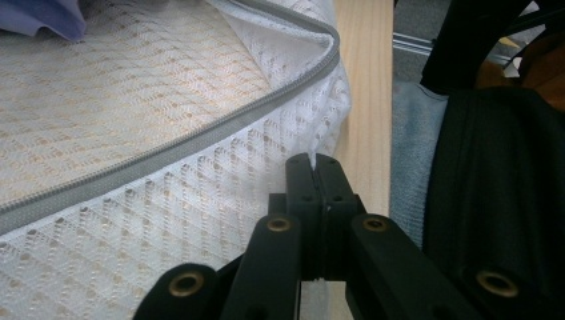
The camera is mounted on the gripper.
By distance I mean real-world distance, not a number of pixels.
Query: Next, the distance between pixel [496, 219] and pixel [389, 278]. A rough figure will do. Tell me briefly.
Result: 150 mm
Query: Determine whether pixel [407, 115] or pixel [296, 232] is closer to the camera. Tell me briefly.
Result: Pixel [296, 232].
Query: What's the straight distance from pixel [407, 115] over to pixel [296, 232]? A rough figure will do. Tell me briefly.
Result: Around 177 mm, point to point.
